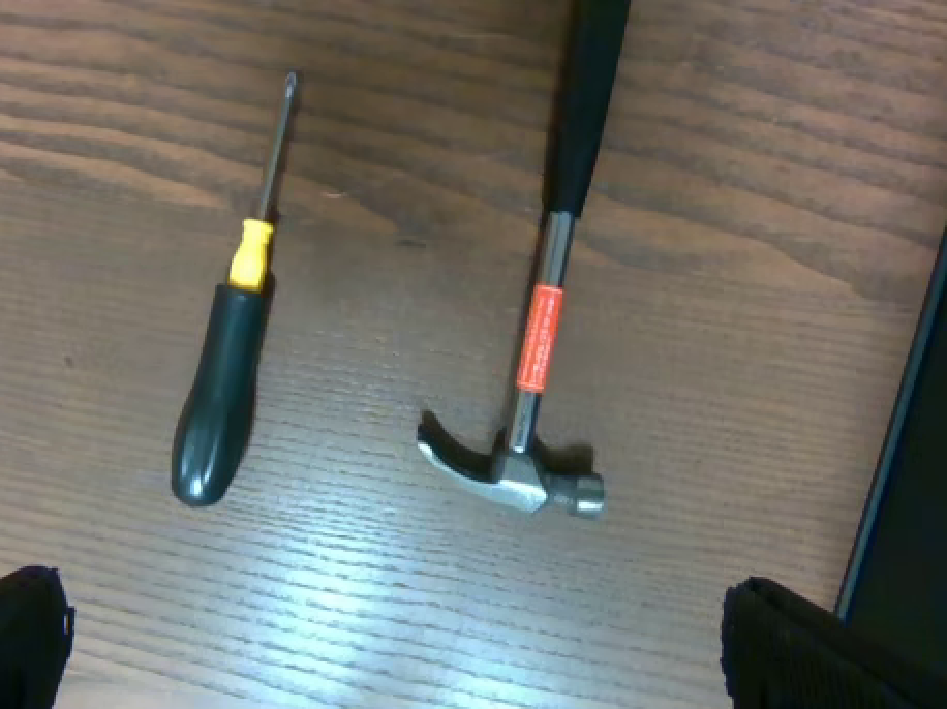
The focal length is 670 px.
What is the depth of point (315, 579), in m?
0.249
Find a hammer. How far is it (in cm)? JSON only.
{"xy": [505, 476], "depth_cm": 22.8}
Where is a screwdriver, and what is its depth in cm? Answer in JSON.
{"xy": [211, 437], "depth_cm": 22.6}
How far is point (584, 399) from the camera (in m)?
0.239
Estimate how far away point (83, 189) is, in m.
0.237
